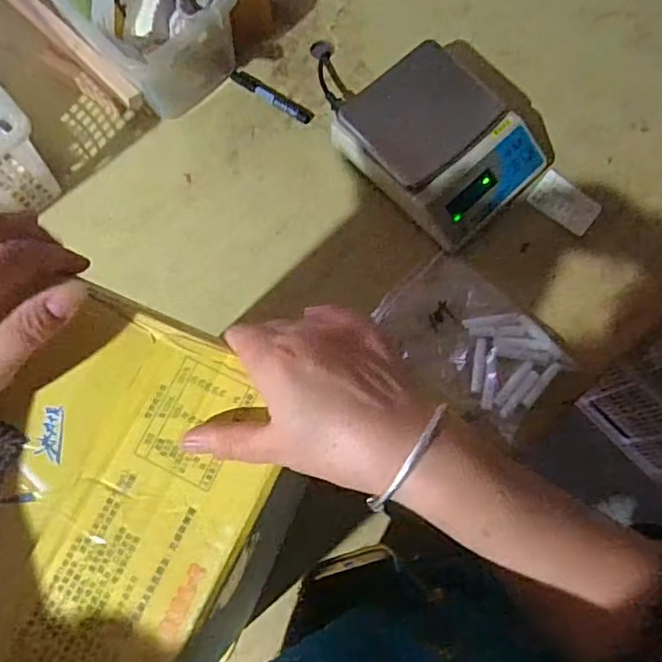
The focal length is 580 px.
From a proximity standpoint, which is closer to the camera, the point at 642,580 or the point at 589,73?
the point at 642,580

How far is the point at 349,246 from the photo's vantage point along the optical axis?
781 millimetres

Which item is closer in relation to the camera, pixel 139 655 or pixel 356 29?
pixel 139 655

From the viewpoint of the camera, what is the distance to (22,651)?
1.030 feet

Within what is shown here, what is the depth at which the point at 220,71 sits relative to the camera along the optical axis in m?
0.83

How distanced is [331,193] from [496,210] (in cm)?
22.4

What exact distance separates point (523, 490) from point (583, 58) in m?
0.77

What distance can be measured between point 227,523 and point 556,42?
843mm

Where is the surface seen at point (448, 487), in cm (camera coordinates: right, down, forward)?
(5.8, 7.7, 29.0)

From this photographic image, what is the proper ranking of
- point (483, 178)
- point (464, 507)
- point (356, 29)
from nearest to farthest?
point (464, 507) < point (483, 178) < point (356, 29)

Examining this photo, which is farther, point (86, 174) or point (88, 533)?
point (86, 174)

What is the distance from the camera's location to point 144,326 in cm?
36.3

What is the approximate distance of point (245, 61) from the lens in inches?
33.74

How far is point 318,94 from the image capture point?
2.758ft

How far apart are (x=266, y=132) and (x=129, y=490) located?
2.038 ft

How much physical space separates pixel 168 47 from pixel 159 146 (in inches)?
5.59

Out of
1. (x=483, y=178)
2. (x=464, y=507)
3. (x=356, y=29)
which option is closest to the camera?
(x=464, y=507)

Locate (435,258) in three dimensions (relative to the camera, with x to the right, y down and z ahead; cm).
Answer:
(13.9, -9.6, 77.2)

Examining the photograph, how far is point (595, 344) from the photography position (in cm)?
75.9

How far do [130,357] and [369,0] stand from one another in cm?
76.6

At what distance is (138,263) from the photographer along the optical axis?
2.590 feet

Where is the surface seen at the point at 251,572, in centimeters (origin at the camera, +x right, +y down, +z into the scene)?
(-9.2, 27.7, 67.0)

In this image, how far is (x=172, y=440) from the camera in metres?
0.34
